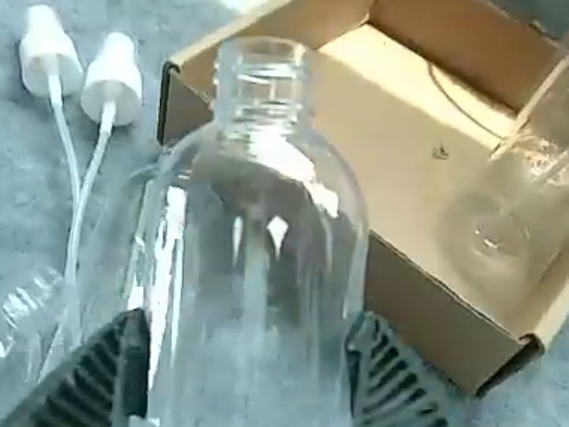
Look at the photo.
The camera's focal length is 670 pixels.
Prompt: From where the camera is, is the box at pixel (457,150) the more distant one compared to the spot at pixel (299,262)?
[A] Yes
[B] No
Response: A

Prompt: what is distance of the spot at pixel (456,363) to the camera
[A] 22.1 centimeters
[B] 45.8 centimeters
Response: A

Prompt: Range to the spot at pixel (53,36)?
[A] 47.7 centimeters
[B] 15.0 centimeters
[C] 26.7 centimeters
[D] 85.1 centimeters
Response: C

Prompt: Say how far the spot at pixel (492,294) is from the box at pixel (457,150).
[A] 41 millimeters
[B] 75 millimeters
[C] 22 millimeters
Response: B

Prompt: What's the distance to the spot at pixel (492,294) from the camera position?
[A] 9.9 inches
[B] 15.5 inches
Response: A

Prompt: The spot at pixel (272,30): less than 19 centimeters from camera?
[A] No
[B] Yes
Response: A

